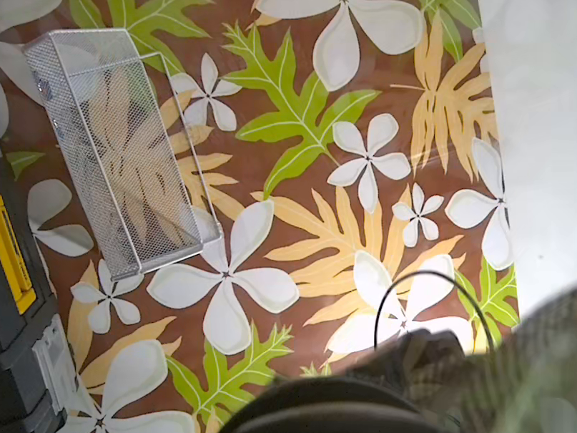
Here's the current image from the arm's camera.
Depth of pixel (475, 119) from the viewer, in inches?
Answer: Maybe 33.2 in.
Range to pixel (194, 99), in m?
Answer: Depth: 0.747 m.
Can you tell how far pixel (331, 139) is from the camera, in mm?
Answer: About 788 mm from the camera.
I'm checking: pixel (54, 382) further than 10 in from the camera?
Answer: yes
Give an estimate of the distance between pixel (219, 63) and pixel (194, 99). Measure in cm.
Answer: About 6.2 cm, straight-line.
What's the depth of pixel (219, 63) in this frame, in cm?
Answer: It's 75.6 cm away.
